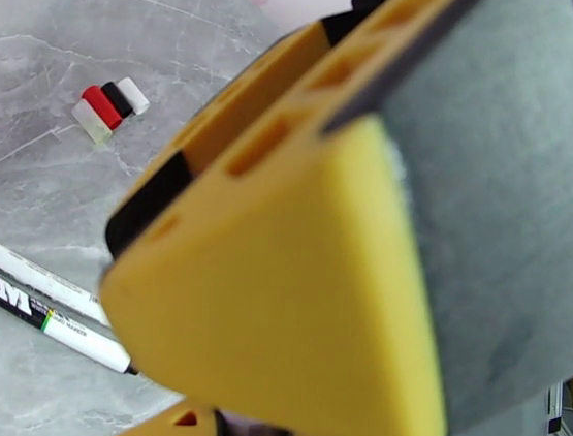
What depth does the camera see the spot at pixel (185, 40) at in inches?

16.8 inches

Tell me how far into the scene the spot at pixel (281, 231) sits, measured from the camera. Measure in inches.

1.3 inches

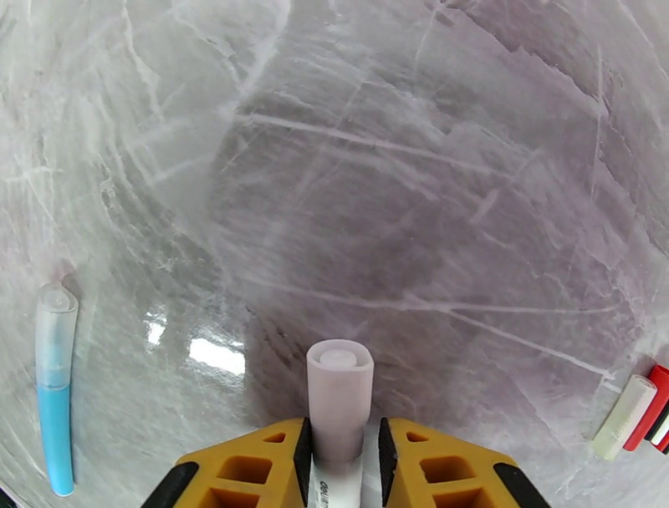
What depth does the camera see the spot at pixel (354, 477) at in inches?

3.6 inches

Tell me how far into the scene the spot at pixel (336, 286) sits, measured from the camera. Measure in inches.

3.4 inches

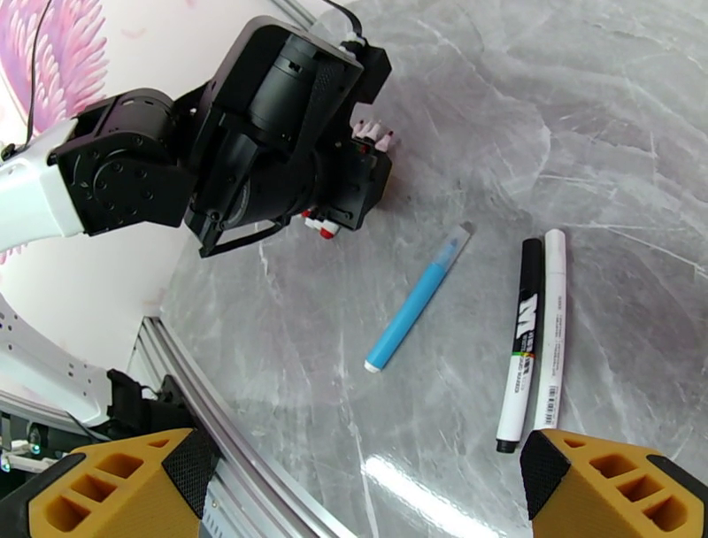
What depth does the camera see the spot at pixel (81, 365) at in inches?

11.9 inches

Tell me how far into the scene the spot at pixel (224, 265) sits, measured from the camera. Measure in inches.

19.9 inches

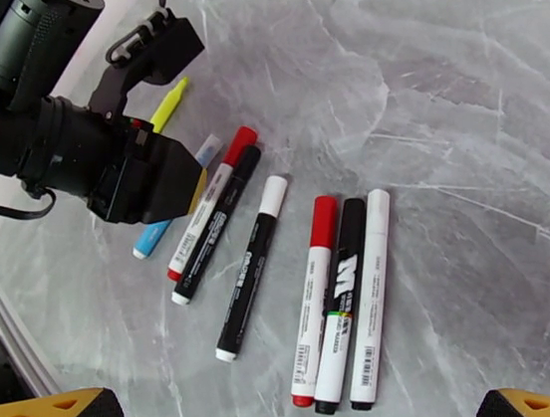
What depth does the camera see the spot at pixel (292, 298) at in inches?

11.6 inches

Tell me how far into the scene the spot at pixel (427, 226) sits, measured from the camera. Measure in inches.

10.6 inches

